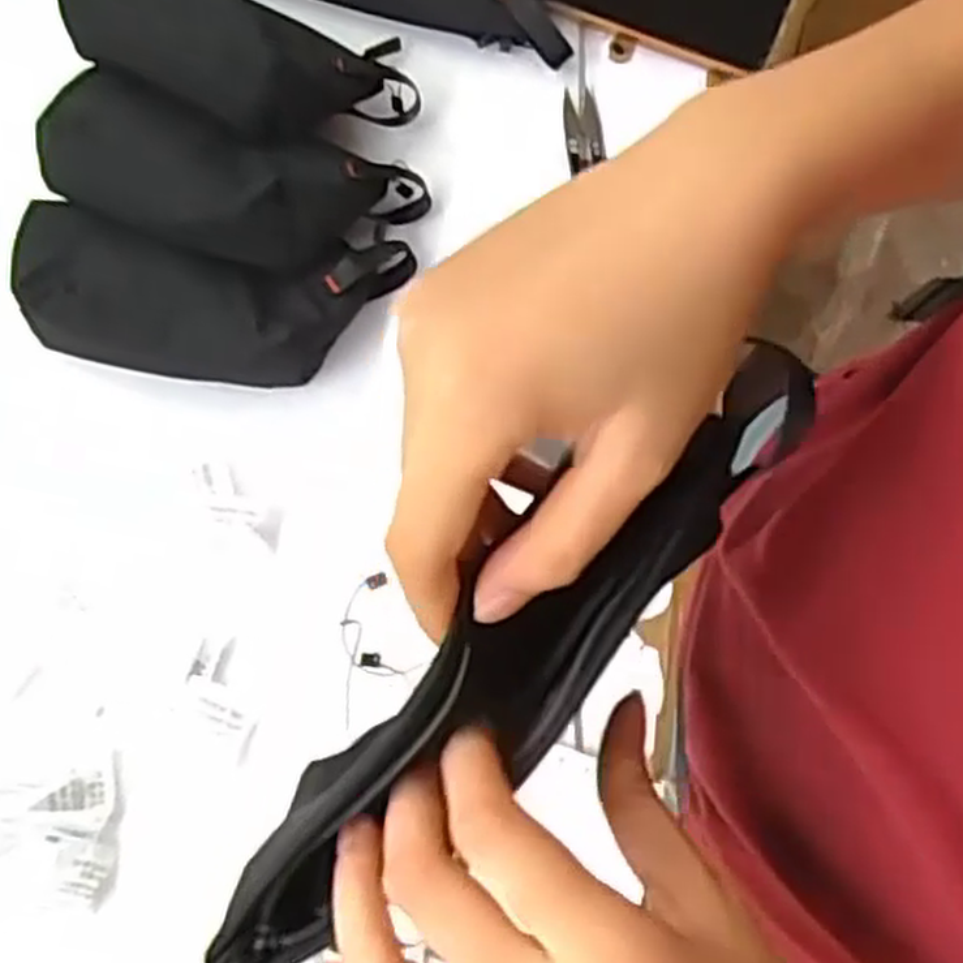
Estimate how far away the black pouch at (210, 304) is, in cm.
55.1
